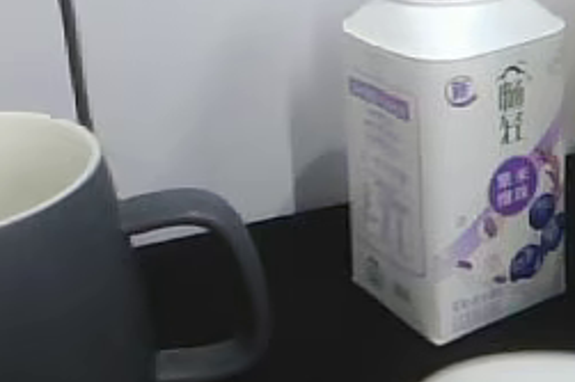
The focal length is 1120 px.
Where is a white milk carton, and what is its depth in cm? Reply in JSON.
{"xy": [452, 92], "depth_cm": 32.1}
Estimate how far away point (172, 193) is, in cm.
30.0
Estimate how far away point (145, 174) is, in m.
0.407
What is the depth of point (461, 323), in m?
0.349
